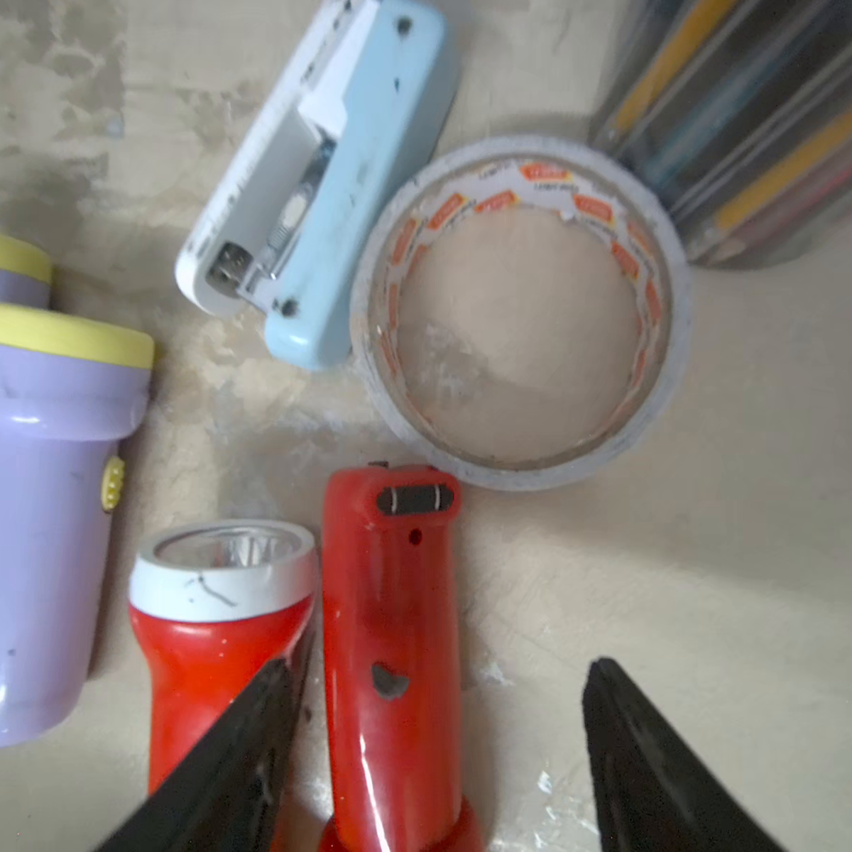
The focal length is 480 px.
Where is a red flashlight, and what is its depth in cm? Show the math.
Position in the image: (393, 681)
Edge pixels: (324, 658), (458, 658)
Size in the image = 458 - 324 = 134 px
Actual size: about 3.5 cm
Distance = focal length * actual size / size in the image = 480 * 3.5 / 134 = 12.5 cm
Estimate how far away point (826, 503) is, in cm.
13.7
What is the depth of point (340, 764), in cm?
12.0
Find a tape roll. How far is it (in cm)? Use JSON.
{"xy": [502, 172], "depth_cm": 13.7}
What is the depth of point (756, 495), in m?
0.14
